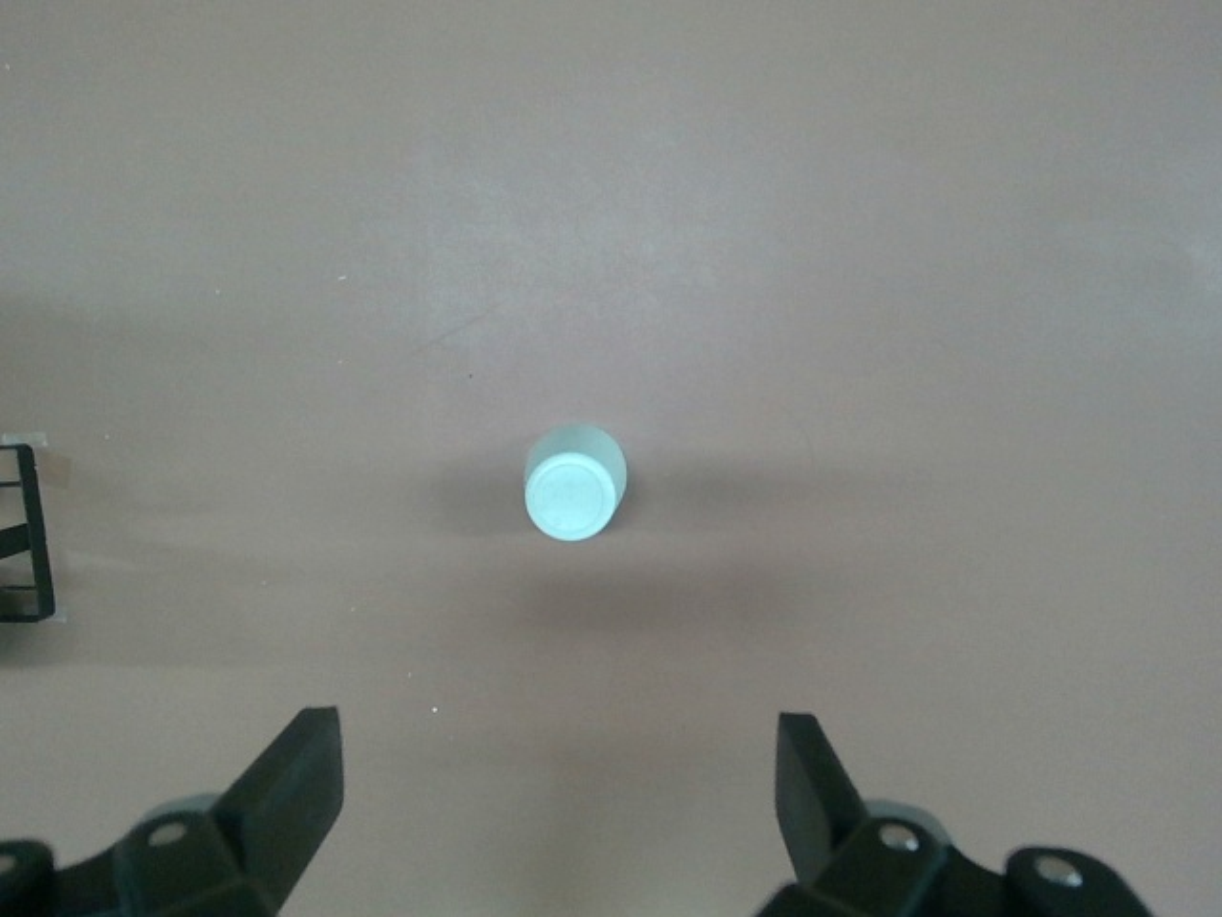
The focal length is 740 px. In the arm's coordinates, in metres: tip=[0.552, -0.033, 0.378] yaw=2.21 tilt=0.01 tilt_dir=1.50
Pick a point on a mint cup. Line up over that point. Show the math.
Mint cup: pixel (573, 488)
Spot straight below the gripper: (591, 501)
Gap right in the image: about -0.011 m
Gap up in the image: about 0.009 m
Image right, in the arm's axes = (cos(yaw), sin(yaw)) = (cos(2.21), sin(2.21)) = (-0.597, 0.803)
Image up, in the arm's axes = (-sin(yaw), cos(yaw)) = (-0.803, -0.597)
Move = gap right * image right + gap up * image up = -0.011 * (-0.597, 0.803) + 0.009 * (-0.803, -0.597) = (-0.001, -0.014) m
Goal = tip + move = (0.552, -0.033) + (-0.001, -0.014) = (0.551, -0.047) m
Distance to move = sqrt((-0.001)^2 + (-0.014)^2) = 0.014 m
Lined up to begin with (within 0.02 m)? 0.014 < 0.02, so yes
